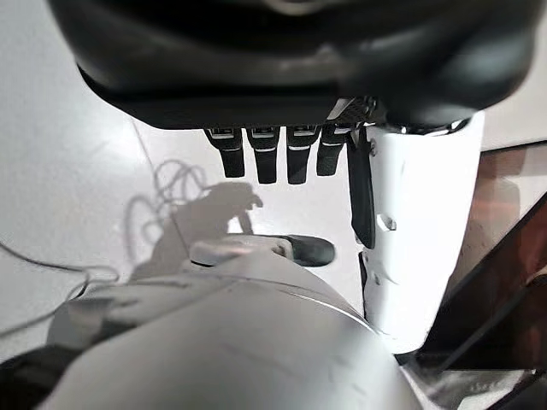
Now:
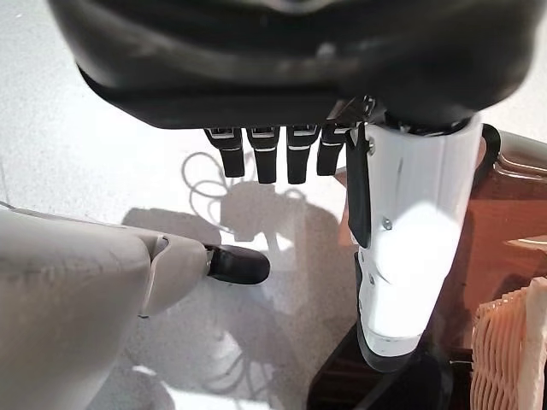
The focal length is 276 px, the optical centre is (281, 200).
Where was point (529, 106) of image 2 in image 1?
out of view
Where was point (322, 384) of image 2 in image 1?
[450, 323]
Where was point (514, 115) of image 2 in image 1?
out of view
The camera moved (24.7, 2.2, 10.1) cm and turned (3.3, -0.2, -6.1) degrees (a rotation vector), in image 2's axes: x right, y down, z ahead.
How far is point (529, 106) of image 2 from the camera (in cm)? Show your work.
In image 1: out of view, so can't triangulate
Depth ~ 62.4 cm
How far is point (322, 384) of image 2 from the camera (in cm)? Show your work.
In image 1: (450, 323)
Lens distortion: small
Corrected for the turn = (450, 323) rotated by (-3.3, 0.2, 6.1) degrees = (441, 361)
Parallax in x = 441 - 322 = 119 px
Pixels from centre = 441 - 281 = 160 px
Depth = (focal length * move right - pixels from centre * move ahead) / parallax = (276 * 24.7 - 160 * 10.1) / 119 = (6817.2 - 1616) / 119 = 5201.2 / 119 = 43.7 cm
